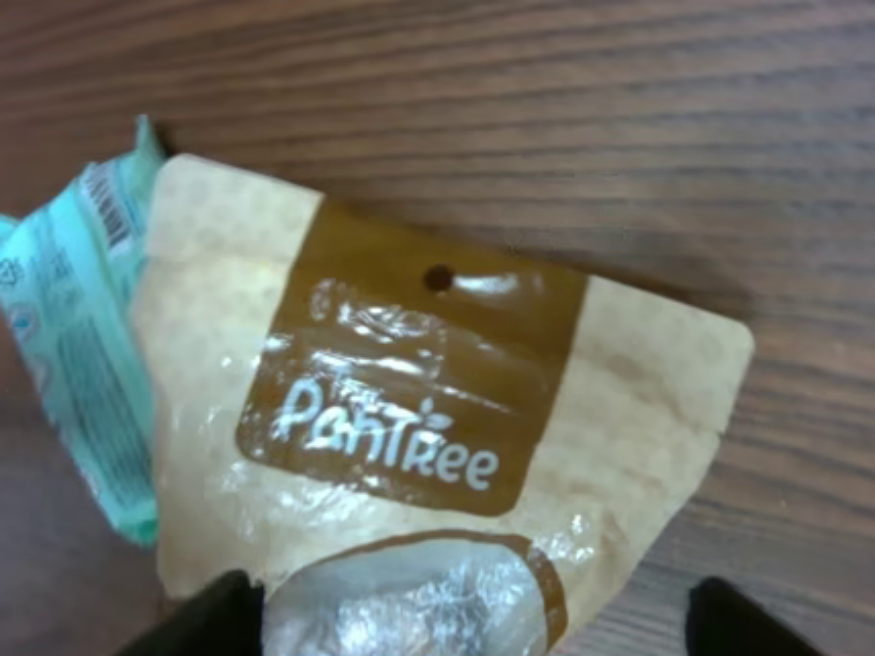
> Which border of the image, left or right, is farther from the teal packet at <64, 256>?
Right
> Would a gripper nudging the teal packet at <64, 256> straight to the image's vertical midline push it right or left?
Right
